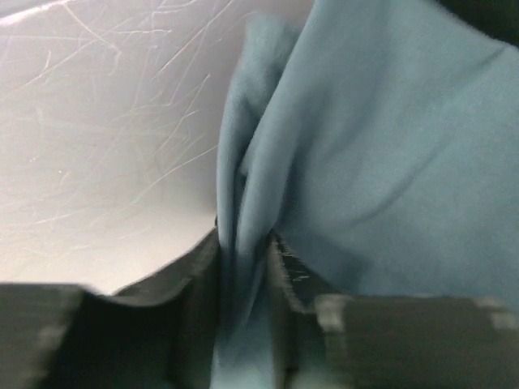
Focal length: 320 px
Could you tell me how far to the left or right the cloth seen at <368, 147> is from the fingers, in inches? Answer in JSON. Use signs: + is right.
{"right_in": 2.8}

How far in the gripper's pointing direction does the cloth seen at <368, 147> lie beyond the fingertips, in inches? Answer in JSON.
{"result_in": 2.4}

